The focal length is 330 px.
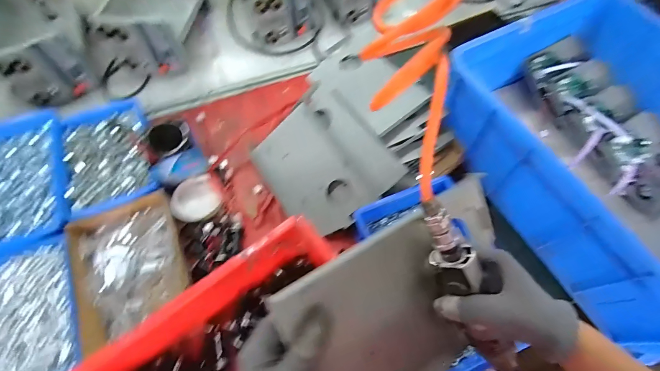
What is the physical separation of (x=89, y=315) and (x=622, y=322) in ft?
2.935

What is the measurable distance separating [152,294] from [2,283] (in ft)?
0.812

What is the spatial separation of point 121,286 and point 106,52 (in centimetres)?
69.2

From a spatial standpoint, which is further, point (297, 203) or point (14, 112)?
point (14, 112)

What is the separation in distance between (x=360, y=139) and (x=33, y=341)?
65.7cm

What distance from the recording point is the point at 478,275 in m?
0.292

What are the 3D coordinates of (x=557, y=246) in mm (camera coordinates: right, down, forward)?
(402, 108, 575)

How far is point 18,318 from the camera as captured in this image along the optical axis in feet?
1.802

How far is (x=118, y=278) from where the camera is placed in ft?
1.994

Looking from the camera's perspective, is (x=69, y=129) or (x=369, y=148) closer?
(x=369, y=148)

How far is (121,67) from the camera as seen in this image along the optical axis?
865 millimetres

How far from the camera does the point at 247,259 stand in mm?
505

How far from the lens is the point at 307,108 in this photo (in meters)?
0.697

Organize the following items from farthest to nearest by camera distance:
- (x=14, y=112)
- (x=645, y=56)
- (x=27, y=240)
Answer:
1. (x=14, y=112)
2. (x=645, y=56)
3. (x=27, y=240)

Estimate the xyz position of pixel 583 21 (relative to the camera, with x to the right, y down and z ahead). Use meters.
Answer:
(0.538, -0.350, 0.691)

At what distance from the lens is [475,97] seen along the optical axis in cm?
58.5

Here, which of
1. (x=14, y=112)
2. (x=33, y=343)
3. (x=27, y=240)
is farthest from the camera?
(x=14, y=112)

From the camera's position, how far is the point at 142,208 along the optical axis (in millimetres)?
673

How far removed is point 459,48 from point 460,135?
0.168m

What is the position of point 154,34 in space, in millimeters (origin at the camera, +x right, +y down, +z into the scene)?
(-411, -354, 761)

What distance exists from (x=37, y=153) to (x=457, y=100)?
2.907 ft

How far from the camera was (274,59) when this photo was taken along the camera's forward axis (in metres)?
0.889

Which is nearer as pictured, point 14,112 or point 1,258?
point 1,258
